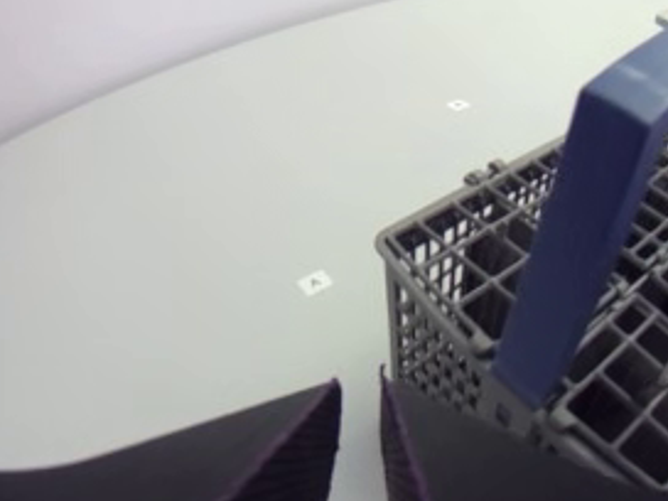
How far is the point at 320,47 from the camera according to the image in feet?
1.897

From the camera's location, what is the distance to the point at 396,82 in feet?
1.675

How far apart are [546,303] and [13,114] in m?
0.592

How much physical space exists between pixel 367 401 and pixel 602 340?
5.93 inches

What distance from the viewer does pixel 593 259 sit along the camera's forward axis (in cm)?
9.9

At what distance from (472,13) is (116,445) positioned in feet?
2.005

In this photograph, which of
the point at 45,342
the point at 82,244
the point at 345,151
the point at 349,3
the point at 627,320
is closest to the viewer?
the point at 627,320

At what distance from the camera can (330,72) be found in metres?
0.535

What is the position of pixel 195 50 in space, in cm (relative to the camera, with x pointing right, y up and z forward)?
(-16.3, 23.1, 60.4)

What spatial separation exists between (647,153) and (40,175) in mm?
501

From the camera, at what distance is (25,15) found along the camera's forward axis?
47.1 cm

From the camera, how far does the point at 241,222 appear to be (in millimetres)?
386

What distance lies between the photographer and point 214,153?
0.450 meters

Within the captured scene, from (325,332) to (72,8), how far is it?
44.2cm

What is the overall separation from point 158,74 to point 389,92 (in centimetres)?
26.0

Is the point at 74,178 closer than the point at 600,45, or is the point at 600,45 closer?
the point at 74,178

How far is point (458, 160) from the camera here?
0.417m

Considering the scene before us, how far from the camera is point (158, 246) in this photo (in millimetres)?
377

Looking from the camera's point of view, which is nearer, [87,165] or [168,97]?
[87,165]

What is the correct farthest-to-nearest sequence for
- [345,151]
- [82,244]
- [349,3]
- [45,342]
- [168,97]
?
[349,3]
[168,97]
[345,151]
[82,244]
[45,342]

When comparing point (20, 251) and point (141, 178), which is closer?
point (20, 251)

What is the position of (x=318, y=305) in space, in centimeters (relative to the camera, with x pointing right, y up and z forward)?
(-1.0, -3.3, 32.8)

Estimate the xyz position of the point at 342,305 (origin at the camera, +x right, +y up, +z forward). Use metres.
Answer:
(0.005, -0.032, 0.326)
